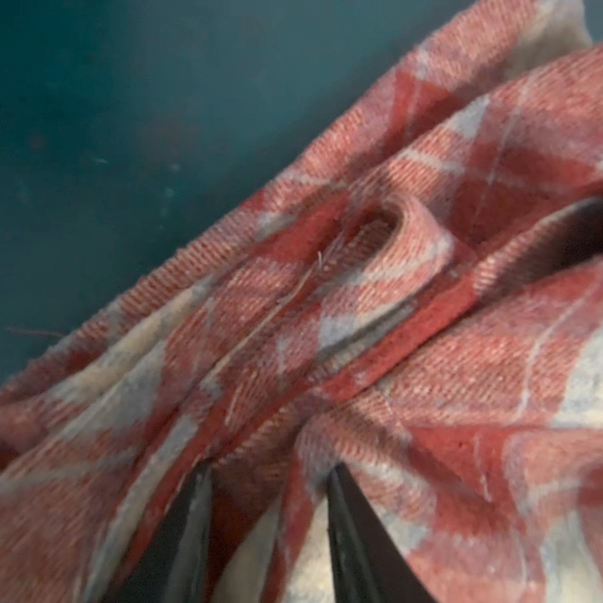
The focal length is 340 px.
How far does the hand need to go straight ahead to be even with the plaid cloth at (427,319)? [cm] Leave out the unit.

1.2

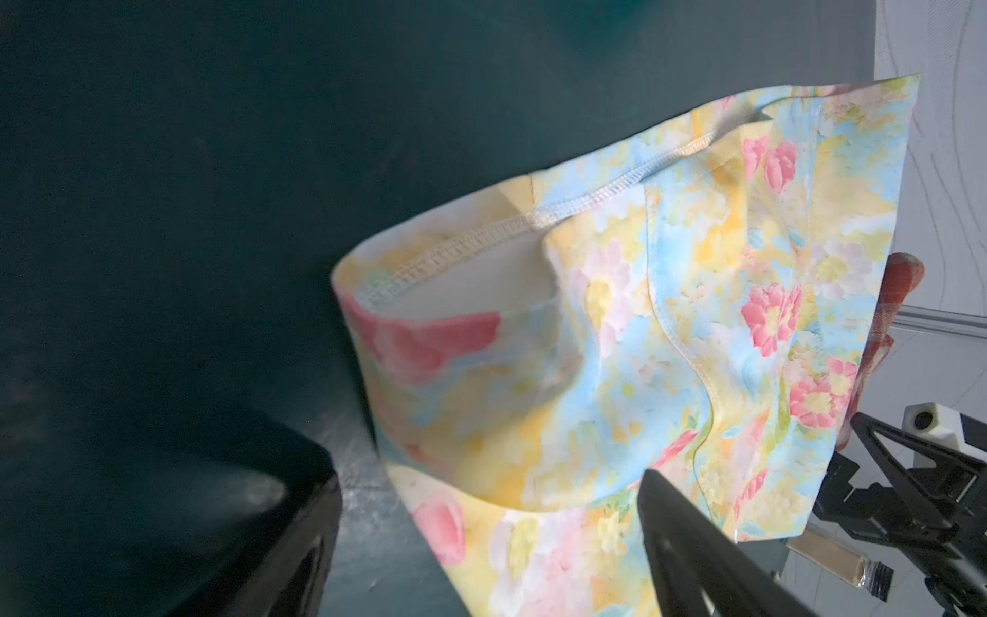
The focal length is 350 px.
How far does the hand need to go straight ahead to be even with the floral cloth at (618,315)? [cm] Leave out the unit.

6.7

